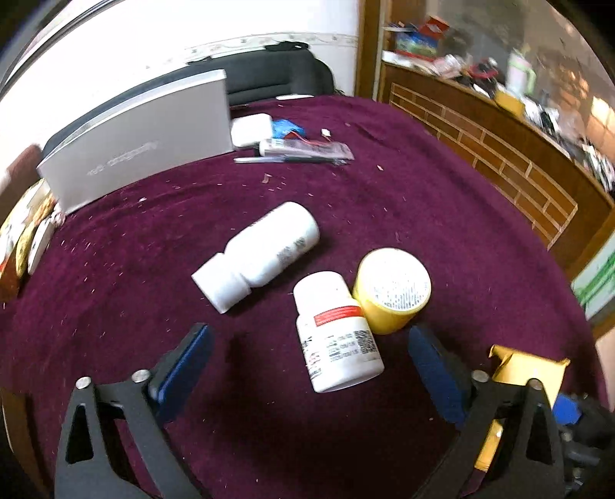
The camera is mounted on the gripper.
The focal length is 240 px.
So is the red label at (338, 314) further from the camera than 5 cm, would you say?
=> Yes.
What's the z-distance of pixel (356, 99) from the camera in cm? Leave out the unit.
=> 39.3
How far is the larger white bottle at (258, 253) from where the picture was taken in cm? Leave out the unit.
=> 12.7
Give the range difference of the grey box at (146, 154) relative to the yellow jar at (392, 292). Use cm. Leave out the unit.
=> 9.9
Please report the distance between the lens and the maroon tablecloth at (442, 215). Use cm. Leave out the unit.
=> 19.3
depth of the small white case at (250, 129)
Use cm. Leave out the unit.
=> 24.0
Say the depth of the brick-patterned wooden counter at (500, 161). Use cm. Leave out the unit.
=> 51.7
